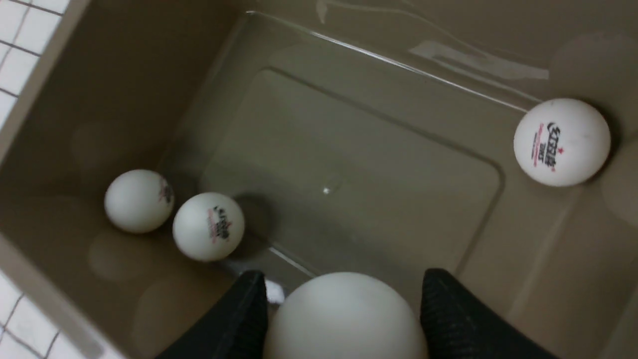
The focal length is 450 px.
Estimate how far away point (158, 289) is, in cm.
25.1
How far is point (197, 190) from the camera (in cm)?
33.0
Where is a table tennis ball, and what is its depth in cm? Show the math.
Position in the image: (561, 137)
Edges: (561, 98), (561, 186)
Apparent span = 186 - 98 = 88 px
Real span: about 4.4 cm
Depth = focal length * real span / apparent span = 450 * 4.4 / 88 = 22.5 cm
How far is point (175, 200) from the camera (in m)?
0.328
